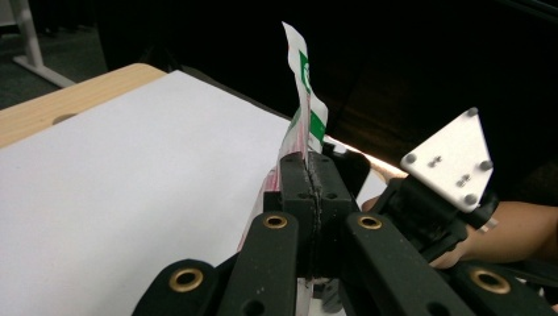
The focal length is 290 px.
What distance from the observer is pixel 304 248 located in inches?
3.24

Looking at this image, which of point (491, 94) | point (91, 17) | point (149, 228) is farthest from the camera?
point (91, 17)

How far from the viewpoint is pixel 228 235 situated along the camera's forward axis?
0.358m

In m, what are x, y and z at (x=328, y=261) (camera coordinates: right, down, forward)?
(0.014, 0.030, 0.083)

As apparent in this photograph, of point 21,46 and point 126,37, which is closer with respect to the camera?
point 126,37

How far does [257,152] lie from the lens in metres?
0.492

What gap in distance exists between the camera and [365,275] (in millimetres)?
62

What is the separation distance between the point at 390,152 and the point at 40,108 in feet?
4.456

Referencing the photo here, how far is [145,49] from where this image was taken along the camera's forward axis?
148.7 cm

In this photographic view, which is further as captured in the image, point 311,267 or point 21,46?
point 21,46

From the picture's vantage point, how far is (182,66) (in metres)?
1.694

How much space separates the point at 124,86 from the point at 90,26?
6.967 ft

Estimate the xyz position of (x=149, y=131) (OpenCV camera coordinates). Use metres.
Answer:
(-0.208, -0.043, 0.457)

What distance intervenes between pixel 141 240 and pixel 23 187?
0.154 m

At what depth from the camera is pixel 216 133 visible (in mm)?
499

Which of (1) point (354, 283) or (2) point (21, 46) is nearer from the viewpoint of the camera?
(1) point (354, 283)

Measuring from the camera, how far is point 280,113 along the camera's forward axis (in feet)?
5.344

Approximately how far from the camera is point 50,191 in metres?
0.335

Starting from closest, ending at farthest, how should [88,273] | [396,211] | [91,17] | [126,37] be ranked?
[396,211] → [88,273] → [126,37] → [91,17]

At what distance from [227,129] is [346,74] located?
3.232 ft

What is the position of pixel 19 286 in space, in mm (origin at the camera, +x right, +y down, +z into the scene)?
(-236, 117, 258)

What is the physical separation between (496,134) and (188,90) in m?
1.265

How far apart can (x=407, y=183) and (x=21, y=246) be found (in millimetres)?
366
